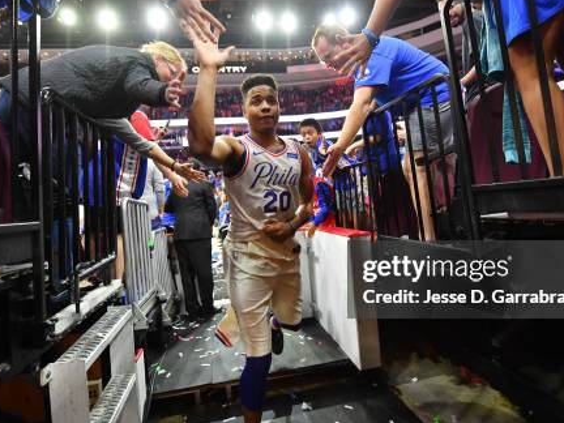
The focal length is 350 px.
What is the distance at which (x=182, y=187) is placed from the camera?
3.61 metres

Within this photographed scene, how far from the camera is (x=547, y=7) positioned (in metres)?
1.34

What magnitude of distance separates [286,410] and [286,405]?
0.24ft

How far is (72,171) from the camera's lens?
1.79m

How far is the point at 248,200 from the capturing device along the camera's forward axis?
2.35 metres

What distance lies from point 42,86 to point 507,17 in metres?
2.50

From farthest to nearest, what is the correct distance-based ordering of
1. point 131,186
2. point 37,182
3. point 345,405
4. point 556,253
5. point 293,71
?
point 293,71, point 131,186, point 345,405, point 556,253, point 37,182

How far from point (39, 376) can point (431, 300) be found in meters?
2.28

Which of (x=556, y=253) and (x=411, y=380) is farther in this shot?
(x=411, y=380)

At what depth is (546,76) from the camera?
4.05 feet

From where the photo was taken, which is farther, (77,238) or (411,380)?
(411,380)

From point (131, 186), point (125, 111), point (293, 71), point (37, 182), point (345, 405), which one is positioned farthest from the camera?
point (293, 71)

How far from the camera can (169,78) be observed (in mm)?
2497

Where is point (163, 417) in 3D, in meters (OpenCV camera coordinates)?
(-0.94, 1.62, 2.82)

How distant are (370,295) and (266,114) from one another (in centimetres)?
170

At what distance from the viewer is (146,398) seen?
8.75 ft

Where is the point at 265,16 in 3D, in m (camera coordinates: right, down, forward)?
(-0.74, -8.70, 14.84)

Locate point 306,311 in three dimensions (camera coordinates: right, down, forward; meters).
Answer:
(0.29, 1.20, 4.30)

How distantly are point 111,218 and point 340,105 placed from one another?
18526 millimetres

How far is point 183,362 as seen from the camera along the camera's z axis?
333 cm

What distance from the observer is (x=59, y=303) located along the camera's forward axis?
1.64 m

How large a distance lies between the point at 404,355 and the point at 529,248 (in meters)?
2.05

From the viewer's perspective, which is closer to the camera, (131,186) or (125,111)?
(125,111)
